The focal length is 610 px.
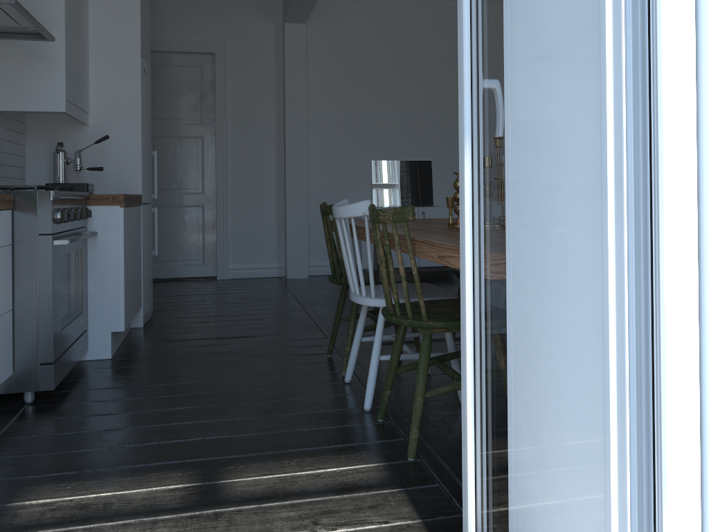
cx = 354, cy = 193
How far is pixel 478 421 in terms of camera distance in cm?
628

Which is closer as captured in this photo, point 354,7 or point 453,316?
point 453,316

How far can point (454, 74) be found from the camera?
22.7 ft

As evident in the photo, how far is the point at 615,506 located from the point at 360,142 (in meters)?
5.96

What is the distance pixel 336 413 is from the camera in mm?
2398

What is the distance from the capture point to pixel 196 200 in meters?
6.35

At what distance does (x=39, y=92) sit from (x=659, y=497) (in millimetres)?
3421

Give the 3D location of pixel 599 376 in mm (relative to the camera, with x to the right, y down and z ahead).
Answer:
(5677, 4248, 14142)

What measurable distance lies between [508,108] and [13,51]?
39.5ft

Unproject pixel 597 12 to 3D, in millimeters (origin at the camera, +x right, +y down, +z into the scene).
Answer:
(5817, -4324, 14614)

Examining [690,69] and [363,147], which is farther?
[363,147]

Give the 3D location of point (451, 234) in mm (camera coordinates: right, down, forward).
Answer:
(353, 149, 2213)

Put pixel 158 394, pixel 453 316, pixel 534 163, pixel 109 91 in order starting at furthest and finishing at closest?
pixel 534 163
pixel 109 91
pixel 158 394
pixel 453 316

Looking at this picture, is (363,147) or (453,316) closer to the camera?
(453,316)

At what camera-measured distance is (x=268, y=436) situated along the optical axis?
86.1 inches

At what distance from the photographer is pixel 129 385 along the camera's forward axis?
279cm

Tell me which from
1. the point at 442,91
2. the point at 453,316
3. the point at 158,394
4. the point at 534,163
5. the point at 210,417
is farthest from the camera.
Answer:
the point at 534,163

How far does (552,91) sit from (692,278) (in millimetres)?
14714

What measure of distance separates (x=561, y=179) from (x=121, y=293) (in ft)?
43.0

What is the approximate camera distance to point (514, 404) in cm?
1284

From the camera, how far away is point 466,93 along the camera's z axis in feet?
4.24

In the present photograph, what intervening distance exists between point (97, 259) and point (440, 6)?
16.4 ft

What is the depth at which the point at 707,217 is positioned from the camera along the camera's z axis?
73cm
